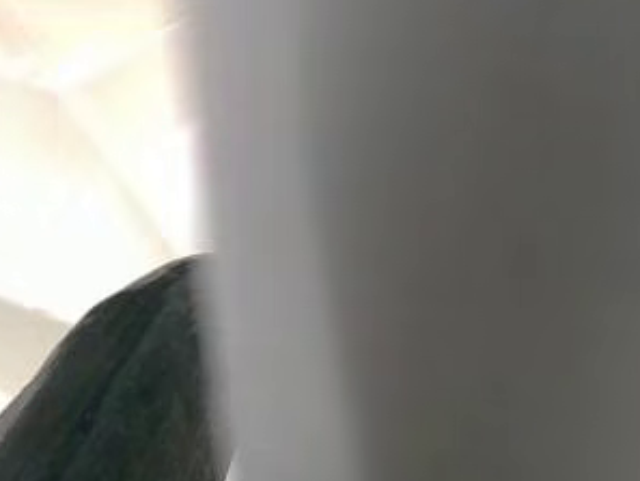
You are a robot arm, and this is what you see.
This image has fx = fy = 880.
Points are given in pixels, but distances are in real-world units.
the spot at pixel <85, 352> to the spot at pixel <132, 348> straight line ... 0.4 cm.
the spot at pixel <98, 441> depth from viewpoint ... 6.5 cm.
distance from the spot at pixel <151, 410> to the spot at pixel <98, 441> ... 0.7 cm.
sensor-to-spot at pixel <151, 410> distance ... 7.1 cm.
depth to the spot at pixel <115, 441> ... 6.6 cm.
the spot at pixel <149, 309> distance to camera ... 7.6 cm.
